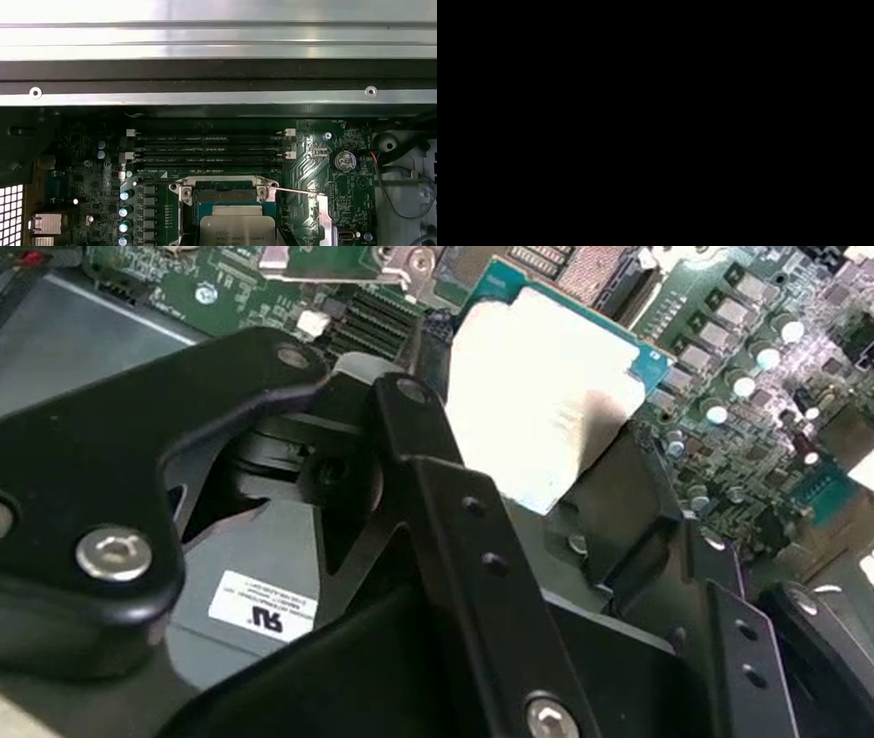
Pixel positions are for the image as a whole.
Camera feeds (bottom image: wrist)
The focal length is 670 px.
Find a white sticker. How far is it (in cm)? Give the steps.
Location: (261, 607)
Endpoints: (255, 631), (271, 584)
Size in the image = sqrt((271 - 255)^2 + (631 - 584)^2) = 50 px
Actual size: about 1.4 cm
Depth = focal length * actual size / size in the image = 670 * 1.4 / 50 = 18.8 cm
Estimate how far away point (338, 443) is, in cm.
10.7
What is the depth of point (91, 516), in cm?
6.5
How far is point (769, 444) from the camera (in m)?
0.27
